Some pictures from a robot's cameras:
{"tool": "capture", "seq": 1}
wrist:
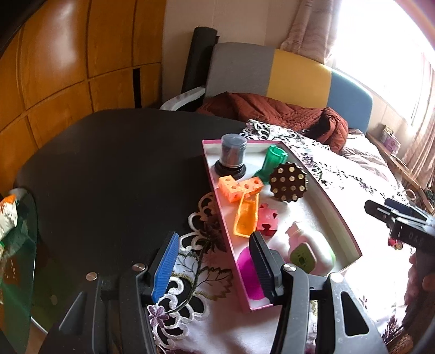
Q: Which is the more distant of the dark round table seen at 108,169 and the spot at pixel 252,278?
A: dark round table seen at 108,169
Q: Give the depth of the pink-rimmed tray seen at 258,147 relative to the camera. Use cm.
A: 35.1
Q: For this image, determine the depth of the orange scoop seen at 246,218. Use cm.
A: 21.3
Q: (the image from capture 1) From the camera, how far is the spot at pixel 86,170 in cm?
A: 28.1
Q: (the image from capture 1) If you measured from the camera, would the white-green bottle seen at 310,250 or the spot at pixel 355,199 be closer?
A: white-green bottle seen at 310,250
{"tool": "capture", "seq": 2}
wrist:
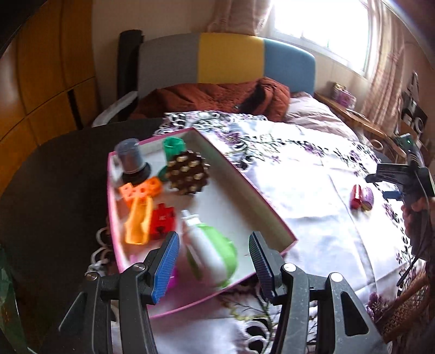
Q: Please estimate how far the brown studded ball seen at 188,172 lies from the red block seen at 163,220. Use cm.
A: 7.2
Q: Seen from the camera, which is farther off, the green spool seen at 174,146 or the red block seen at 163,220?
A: green spool
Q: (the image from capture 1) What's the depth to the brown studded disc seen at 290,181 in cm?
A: 24.0
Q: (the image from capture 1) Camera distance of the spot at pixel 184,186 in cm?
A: 27.0
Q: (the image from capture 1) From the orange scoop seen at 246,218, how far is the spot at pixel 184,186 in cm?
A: 11.5
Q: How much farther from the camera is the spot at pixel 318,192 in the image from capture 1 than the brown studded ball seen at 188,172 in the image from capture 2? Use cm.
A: 3.4
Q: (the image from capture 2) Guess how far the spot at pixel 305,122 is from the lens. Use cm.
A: 57.8
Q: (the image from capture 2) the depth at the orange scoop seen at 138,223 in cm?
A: 18.9
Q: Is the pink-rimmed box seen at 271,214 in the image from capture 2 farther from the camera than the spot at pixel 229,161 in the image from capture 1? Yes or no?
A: no
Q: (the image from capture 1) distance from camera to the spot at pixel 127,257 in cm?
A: 17.4
